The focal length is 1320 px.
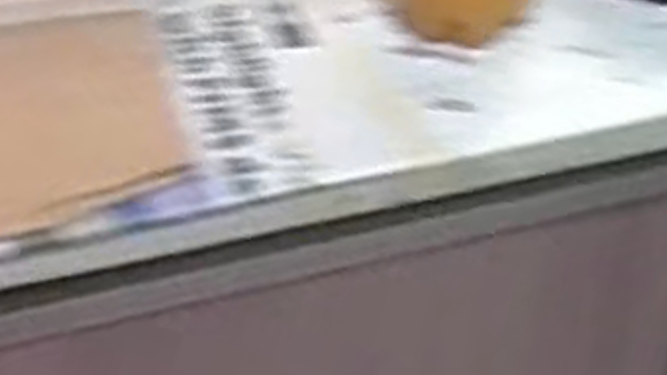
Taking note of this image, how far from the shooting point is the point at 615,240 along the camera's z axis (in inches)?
20.18

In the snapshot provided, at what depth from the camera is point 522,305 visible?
1.709 ft

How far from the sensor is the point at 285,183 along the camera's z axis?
421 millimetres

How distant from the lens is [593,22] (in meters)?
0.49

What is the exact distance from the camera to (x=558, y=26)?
0.49 meters

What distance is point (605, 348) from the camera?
56.6 cm

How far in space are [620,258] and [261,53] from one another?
0.17 m

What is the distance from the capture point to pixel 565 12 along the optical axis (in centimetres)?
49.3

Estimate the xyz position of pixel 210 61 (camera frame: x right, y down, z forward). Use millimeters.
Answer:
(-41, -43, 463)

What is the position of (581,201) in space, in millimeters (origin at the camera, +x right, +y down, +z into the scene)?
(91, 5, 481)

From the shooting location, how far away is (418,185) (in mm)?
439

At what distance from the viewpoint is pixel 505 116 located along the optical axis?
1.477ft

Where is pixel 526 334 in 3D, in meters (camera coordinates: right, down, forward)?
(0.079, 0.061, 0.537)
